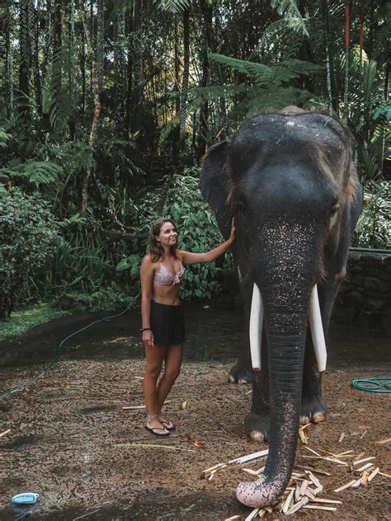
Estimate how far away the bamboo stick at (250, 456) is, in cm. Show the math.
Endpoints: (228, 464), (268, 451)
True size ≈ 26.9 cm
Size in pixels = sqrt((268 - 228)^2 + (464 - 451)^2) = 42 px
Focal length ≈ 600 px
Distance from the camera = focal length * true size / size in pixels = 600 * 26.9 / 42 = 384.3 cm
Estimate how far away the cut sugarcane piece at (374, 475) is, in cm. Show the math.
Endpoints: (379, 468), (367, 481)
True size ≈ 10.6 cm
Size in pixels = sqrt((379 - 367)^2 + (481 - 468)^2) = 18 px
Distance from the camera = focal length * true size / size in pixels = 600 * 10.6 / 18 = 353.3 cm
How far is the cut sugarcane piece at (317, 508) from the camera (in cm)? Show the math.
Endpoints: (303, 506), (336, 509)
True size ≈ 18.0 cm
Size in pixels = sqrt((336 - 303)^2 + (509 - 506)^2) = 33 px
Distance from the camera = focal length * true size / size in pixels = 600 * 18.0 / 33 = 327.3 cm
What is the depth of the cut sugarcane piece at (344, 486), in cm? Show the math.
Endpoints: (334, 492), (356, 481)
True size ≈ 14.4 cm
Size in pixels = sqrt((356 - 334)^2 + (492 - 481)^2) = 25 px
Distance from the camera = focal length * true size / size in pixels = 600 * 14.4 / 25 = 345.6 cm
